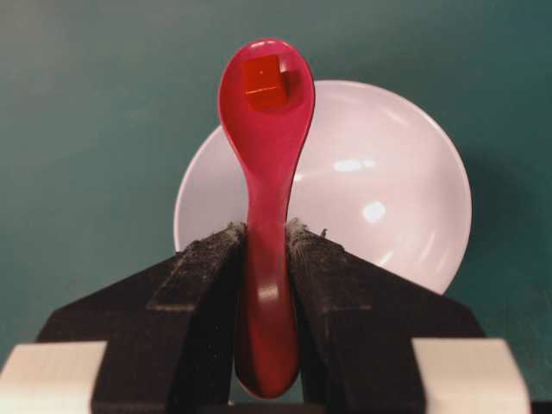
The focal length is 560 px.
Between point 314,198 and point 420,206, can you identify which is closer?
point 420,206

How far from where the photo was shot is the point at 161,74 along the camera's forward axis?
0.437m

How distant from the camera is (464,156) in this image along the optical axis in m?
0.351

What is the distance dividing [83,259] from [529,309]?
283 millimetres

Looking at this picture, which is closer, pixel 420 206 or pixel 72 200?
pixel 420 206

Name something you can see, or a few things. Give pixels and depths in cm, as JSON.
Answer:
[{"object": "pink-red spoon", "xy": [265, 155], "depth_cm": 17.2}]

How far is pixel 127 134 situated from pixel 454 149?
24.5 cm

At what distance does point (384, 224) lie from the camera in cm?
33.2

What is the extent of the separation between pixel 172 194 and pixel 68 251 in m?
0.083

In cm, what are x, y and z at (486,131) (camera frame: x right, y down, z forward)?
(13.6, -5.3, 35.5)

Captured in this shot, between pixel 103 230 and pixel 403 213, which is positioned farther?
pixel 103 230

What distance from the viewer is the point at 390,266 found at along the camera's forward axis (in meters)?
0.315

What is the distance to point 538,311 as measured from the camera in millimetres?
307

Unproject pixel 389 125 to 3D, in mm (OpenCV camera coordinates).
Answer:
(66, -50, 316)

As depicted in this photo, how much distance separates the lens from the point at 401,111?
0.994ft

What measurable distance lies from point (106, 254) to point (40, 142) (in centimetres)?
11.9

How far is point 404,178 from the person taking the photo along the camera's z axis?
0.324m

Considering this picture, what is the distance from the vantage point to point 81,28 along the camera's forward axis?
48.1 cm
